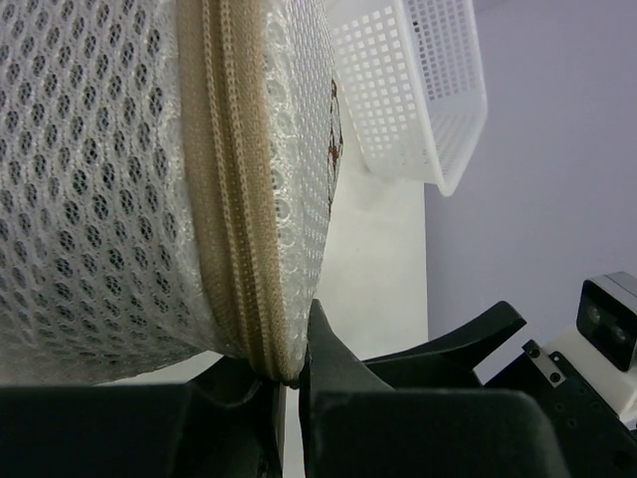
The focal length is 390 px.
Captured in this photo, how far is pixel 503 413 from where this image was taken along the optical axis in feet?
0.106

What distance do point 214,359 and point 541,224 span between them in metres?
0.577

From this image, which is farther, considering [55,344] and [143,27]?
[55,344]

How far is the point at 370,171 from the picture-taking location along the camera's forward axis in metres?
0.502

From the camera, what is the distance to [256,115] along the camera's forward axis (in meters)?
0.070

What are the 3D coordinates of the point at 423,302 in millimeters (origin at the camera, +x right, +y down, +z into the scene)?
(164, 100, 647)

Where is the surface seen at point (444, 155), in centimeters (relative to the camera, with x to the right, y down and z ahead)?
(16.1, -11.6, 52.0)

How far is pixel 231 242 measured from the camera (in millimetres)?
74

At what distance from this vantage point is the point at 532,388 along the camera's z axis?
22.3 centimetres

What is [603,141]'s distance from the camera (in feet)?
1.958

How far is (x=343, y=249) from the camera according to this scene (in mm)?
442

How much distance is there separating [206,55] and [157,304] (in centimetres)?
5.2

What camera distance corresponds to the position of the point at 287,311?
77 millimetres

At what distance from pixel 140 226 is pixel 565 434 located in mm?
220

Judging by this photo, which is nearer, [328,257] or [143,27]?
[143,27]

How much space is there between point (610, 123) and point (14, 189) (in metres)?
0.741

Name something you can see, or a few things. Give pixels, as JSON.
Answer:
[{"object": "white mesh wall", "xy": [119, 179]}]

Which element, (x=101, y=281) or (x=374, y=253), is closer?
(x=101, y=281)
